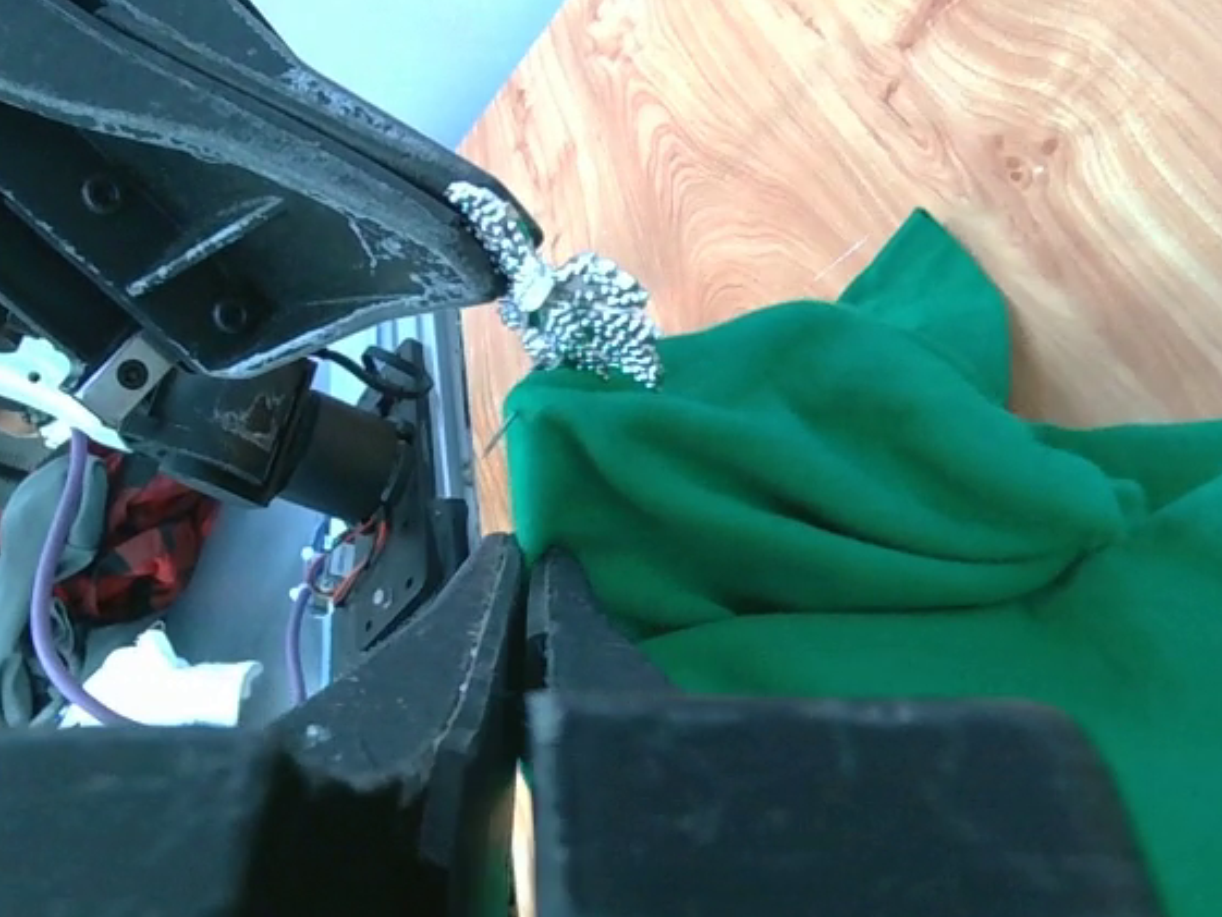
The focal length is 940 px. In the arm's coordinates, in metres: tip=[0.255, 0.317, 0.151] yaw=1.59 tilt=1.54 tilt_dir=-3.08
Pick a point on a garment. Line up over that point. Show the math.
Garment: at (850, 536)
Spot straight below the gripper: (983, 746)
Error right in the picture ≈ 0.014 m (as if seen from straight overhead; perspective puts the point's pixel left of the landing spot)
Error up in the picture ≈ 0.027 m
Picture right, in the arm's axes = (cos(yaw), sin(yaw)) = (cos(1.59), sin(1.59)) = (-0.019, 1.000)
Picture up, in the arm's axes = (-sin(yaw), cos(yaw)) = (-1.000, -0.019)
Move = error right · picture right + error up · picture up = 0.014 · (-0.019, 1.000) + 0.027 · (-1.000, -0.019) = (-0.027, 0.013) m
New position = tip + move = (0.255, 0.317) + (-0.027, 0.013) = (0.228, 0.330) m
Length of the move = √((-0.027)² + 0.013²) = 0.030 m
Already lined up (within 0.02 m)? 0.030 ≥ 0.02, so no
